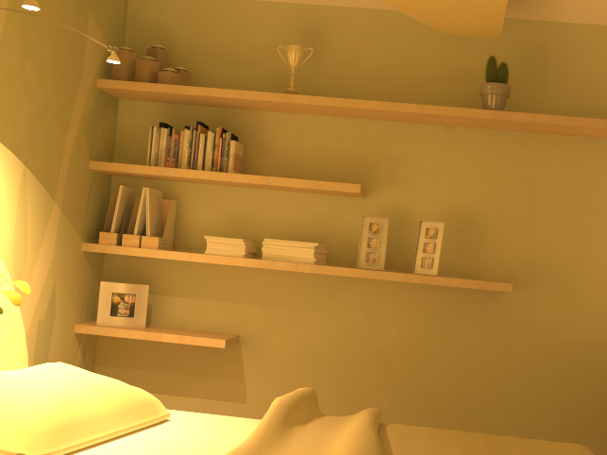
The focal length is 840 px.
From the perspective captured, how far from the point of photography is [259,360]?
4.31 meters

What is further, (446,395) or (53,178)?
(446,395)

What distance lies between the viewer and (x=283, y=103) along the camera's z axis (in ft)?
13.4

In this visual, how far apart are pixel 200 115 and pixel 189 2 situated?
59 cm

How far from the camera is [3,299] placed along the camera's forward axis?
10.4 ft

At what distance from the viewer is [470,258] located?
4.18 metres

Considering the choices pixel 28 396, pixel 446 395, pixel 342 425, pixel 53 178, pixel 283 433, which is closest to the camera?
pixel 28 396

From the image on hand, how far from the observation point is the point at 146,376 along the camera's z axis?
4.39 m

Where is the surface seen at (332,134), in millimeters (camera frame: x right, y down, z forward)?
(151, -474, 4307)

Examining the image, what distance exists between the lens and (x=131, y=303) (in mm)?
4222

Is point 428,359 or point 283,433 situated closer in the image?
point 283,433

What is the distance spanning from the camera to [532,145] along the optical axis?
13.6 ft

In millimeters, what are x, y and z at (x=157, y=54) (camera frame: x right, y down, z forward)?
(-729, -866, 4307)

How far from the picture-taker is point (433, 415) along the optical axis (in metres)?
4.17

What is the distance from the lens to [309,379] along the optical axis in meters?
4.27

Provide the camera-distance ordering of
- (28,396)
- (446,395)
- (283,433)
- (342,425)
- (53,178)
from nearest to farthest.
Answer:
1. (28,396)
2. (283,433)
3. (342,425)
4. (53,178)
5. (446,395)

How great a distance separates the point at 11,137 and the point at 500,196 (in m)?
2.28

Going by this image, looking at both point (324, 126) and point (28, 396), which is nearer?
point (28, 396)

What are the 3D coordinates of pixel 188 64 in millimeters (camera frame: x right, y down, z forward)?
(-593, -841, 4437)

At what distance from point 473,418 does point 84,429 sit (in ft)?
7.38

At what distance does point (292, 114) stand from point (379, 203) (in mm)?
643

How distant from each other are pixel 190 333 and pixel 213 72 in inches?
53.3

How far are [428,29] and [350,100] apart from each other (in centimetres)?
63
